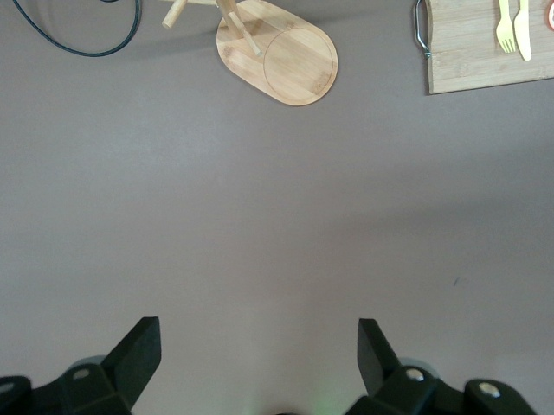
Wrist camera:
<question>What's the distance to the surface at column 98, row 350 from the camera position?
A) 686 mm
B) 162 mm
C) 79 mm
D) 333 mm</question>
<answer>A</answer>
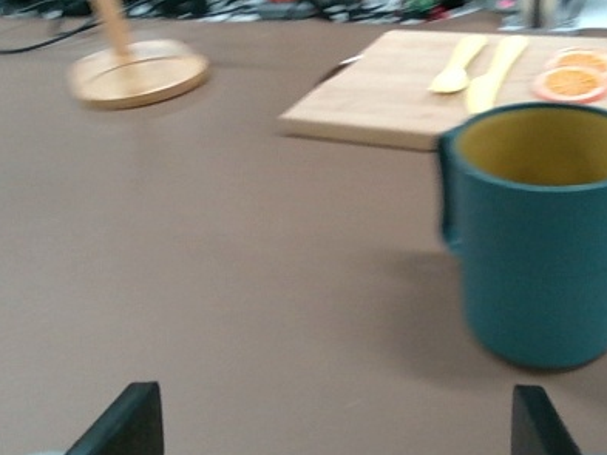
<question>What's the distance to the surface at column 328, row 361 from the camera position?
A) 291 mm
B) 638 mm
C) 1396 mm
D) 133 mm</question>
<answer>A</answer>
